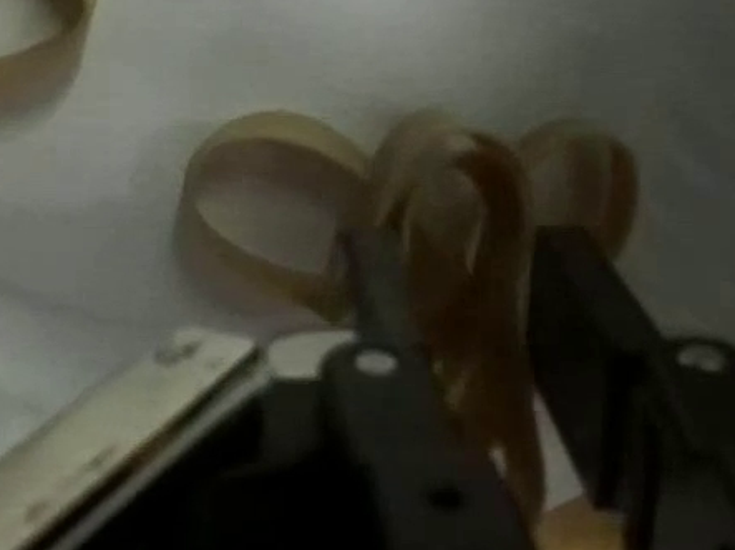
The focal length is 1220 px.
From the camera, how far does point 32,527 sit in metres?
0.097

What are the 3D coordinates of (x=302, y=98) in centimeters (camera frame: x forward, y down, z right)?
(19.1, -2.8, -1.0)

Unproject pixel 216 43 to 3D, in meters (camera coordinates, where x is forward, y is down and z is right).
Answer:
(0.186, -0.036, -0.024)

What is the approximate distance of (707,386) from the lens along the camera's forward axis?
12.3 centimetres

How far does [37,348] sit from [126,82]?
51mm

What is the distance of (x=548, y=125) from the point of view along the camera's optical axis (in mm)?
193

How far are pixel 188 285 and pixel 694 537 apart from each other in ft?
0.369

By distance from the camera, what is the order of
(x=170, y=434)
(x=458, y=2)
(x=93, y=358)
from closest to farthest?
1. (x=170, y=434)
2. (x=458, y=2)
3. (x=93, y=358)

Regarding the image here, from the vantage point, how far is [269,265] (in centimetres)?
20.0

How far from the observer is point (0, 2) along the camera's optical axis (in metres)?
0.181

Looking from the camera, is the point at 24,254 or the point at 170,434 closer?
the point at 170,434

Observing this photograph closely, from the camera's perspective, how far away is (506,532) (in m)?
0.094

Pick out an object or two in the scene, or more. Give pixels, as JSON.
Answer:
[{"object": "rubber band", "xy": [481, 335]}]

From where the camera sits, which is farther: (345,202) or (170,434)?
(345,202)

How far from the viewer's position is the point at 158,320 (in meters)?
0.206

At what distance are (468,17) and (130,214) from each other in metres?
0.063

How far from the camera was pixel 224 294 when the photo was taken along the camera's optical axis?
0.673 ft
